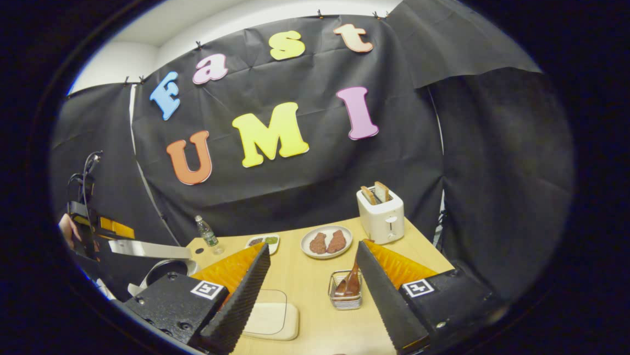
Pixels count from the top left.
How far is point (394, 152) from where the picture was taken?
about 86 cm
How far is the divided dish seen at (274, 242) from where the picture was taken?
about 70 cm
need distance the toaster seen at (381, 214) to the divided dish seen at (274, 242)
about 47 cm
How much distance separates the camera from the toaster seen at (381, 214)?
about 51 cm
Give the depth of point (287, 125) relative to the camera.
about 84 cm
